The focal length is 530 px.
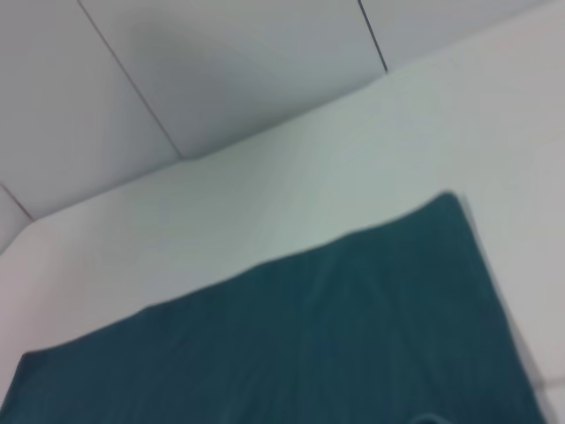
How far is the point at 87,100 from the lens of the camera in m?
0.92

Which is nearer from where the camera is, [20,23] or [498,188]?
[498,188]

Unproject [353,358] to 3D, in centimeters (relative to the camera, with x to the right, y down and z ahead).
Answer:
(4.9, 10.9, 40.6)

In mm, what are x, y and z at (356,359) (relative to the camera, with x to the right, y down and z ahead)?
(51, 110, 403)

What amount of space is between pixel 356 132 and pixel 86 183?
22.29 inches

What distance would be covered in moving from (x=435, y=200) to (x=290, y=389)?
226 millimetres

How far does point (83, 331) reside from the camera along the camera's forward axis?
2.101ft

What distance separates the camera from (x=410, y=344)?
39.0cm

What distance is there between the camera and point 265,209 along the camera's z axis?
0.66 meters

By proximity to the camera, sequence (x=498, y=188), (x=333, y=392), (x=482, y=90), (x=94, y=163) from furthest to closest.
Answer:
(x=94, y=163) → (x=482, y=90) → (x=498, y=188) → (x=333, y=392)

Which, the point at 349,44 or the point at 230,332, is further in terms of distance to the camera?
the point at 349,44

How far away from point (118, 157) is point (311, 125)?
1.258ft

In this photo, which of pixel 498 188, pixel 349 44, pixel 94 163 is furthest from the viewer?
pixel 94 163

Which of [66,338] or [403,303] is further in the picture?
[66,338]

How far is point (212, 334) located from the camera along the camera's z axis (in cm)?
51.3

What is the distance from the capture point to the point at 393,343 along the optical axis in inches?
15.71

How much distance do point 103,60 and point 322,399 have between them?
0.69 m

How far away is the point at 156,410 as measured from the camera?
1.525 feet

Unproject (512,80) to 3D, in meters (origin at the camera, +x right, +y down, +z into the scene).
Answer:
(0.259, -0.154, 0.624)

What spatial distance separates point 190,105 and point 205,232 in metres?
0.30

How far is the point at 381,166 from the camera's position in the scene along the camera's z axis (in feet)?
2.01

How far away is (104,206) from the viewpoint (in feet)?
3.23

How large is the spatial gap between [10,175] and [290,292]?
2.498 ft
